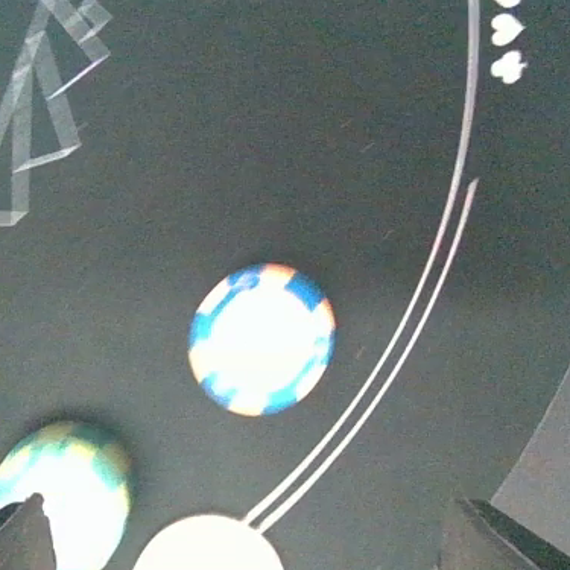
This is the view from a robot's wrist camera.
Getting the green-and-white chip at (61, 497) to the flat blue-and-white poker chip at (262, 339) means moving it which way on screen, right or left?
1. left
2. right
2.
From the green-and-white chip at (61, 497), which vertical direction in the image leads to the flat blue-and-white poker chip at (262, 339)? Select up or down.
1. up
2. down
1.
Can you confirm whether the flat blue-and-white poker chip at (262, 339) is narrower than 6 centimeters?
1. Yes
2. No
1.
